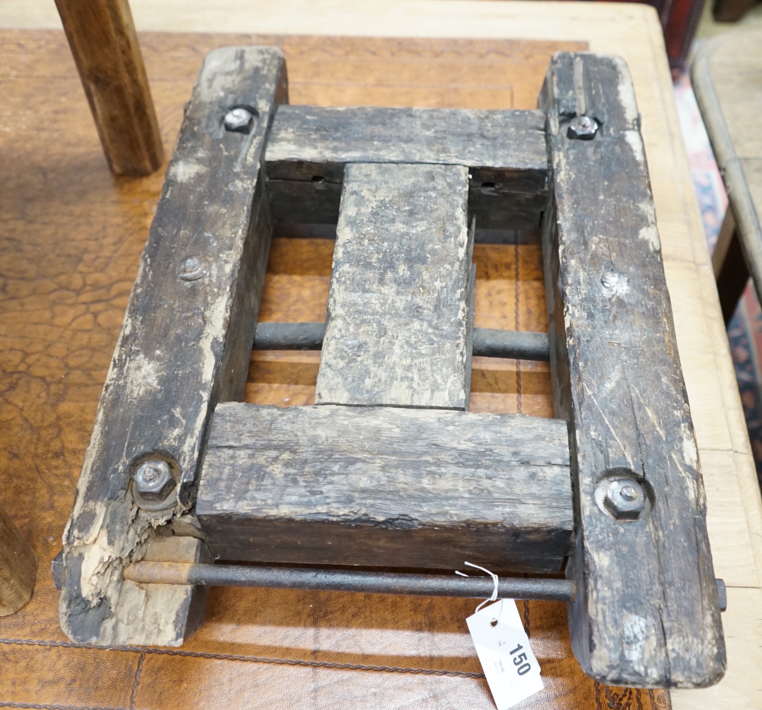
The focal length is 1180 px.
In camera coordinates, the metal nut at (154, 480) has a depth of 89.4 cm.
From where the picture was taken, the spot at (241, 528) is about 90.4 cm away.
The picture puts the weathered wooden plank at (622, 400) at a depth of 92.1 cm.
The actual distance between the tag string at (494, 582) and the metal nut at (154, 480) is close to 26.7 cm.
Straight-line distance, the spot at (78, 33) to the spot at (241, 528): 54.3 cm.
